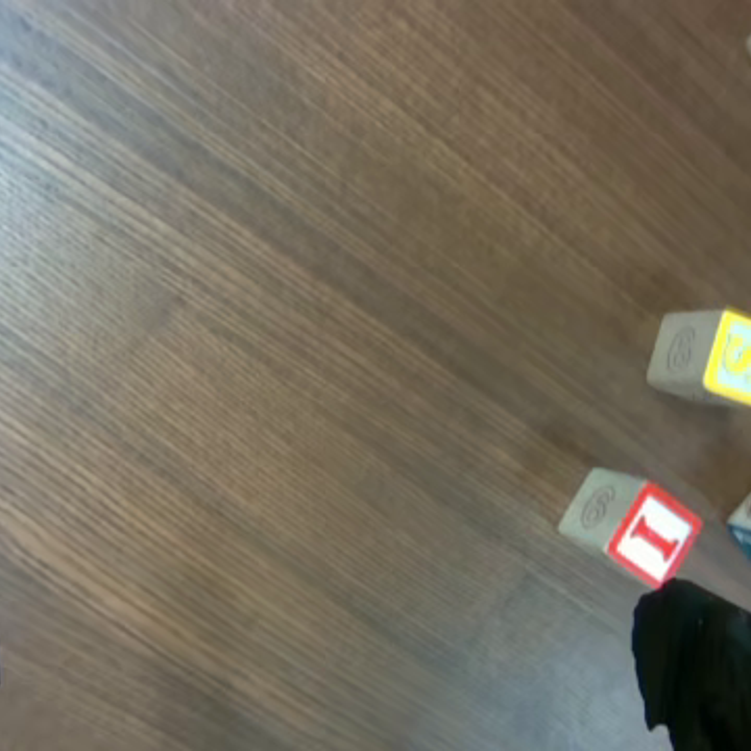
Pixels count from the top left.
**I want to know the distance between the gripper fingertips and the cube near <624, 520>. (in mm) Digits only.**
175

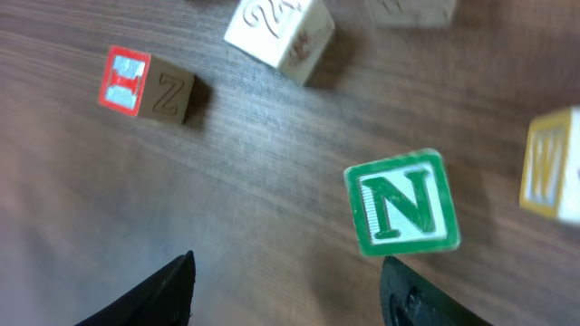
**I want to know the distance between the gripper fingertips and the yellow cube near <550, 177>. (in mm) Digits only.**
81

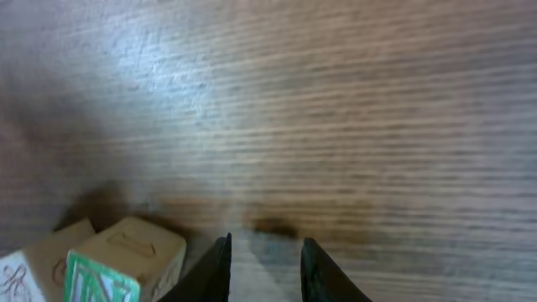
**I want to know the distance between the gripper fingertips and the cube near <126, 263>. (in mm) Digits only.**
48

